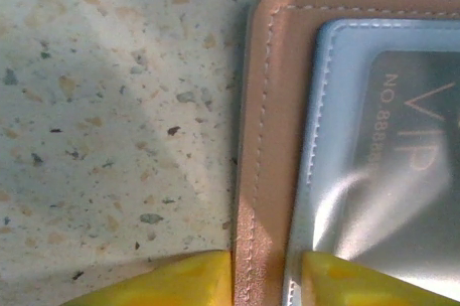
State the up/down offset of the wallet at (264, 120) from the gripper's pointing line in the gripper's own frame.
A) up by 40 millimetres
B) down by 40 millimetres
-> A) up by 40 millimetres
